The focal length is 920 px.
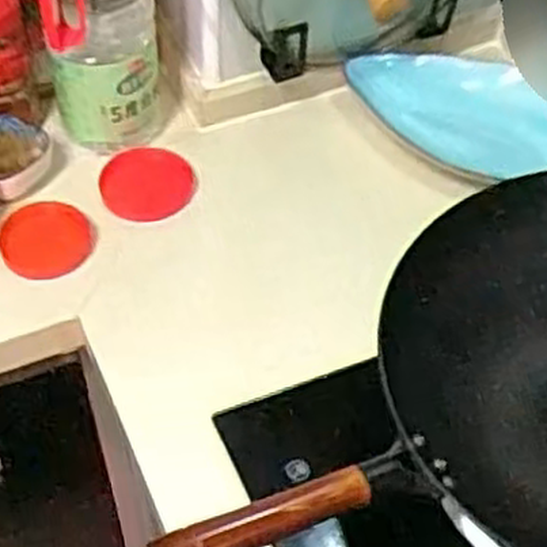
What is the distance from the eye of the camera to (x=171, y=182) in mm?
983

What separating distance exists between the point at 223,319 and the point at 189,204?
15.6 centimetres

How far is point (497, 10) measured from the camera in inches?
44.04

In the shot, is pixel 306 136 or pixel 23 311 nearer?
pixel 23 311

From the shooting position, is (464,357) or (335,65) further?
(335,65)

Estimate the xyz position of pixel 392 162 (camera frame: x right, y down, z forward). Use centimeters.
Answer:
(13.0, -12.0, 104.3)

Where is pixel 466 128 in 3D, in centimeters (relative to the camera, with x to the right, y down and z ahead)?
(20.0, -14.9, 100.0)

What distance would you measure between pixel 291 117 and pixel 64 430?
0.44 metres

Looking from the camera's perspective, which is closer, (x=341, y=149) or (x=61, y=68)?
(x=61, y=68)

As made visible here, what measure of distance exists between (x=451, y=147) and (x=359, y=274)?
0.19 m

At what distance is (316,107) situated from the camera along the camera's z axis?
1075 mm

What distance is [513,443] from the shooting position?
2.398 ft

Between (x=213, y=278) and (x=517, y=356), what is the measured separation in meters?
0.31

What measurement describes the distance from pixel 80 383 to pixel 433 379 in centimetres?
44.1

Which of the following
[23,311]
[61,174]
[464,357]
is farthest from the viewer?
[61,174]

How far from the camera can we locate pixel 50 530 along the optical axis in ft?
3.55

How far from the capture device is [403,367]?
0.72 m

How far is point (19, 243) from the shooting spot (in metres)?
0.91

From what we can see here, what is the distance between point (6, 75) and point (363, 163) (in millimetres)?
395

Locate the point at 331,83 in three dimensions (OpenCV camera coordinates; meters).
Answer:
(0.064, -0.211, 1.071)

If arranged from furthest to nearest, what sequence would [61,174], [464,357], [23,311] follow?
1. [61,174]
2. [23,311]
3. [464,357]

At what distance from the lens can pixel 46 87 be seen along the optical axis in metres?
1.01

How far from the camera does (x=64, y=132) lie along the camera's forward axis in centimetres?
100.2
